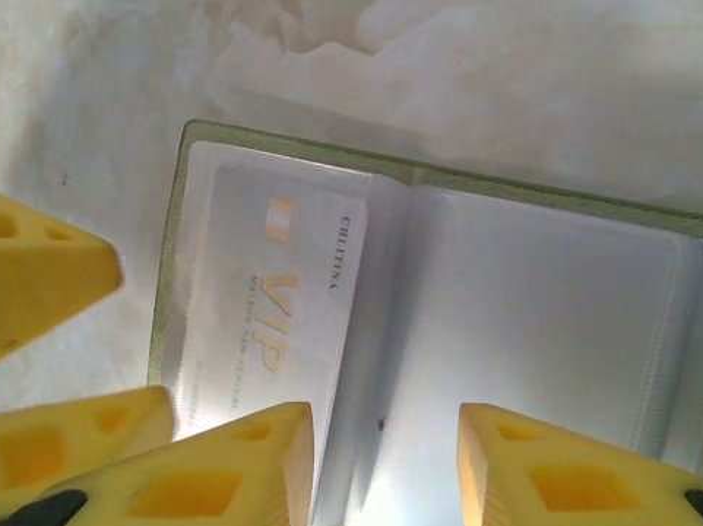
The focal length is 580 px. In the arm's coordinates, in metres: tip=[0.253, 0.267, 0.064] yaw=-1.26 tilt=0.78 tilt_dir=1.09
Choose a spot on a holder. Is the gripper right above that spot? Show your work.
Holder: pixel (500, 282)
Where the gripper would land: (496, 384)
Error right in the picture ≈ 0.001 m
Error up in the picture ≈ 0.023 m
Picture right, in the arm's axes = (cos(yaw), sin(yaw)) = (cos(-1.26), sin(-1.26)) = (0.306, -0.952)
Picture up, in the arm's axes = (-sin(yaw), cos(yaw)) = (0.952, 0.306)
Move = error right × picture right + error up × picture up = 0.001 × (0.306, -0.952) + 0.023 × (0.952, 0.306) = (0.022, 0.006) m
Target = tip + move = (0.253, 0.267) + (0.022, 0.006) = (0.275, 0.273) m
Distance to move = √(0.022² + 0.006²) = 0.023 m
Lined up (within 0.02 m)? 0.023 ≥ 0.02, so no
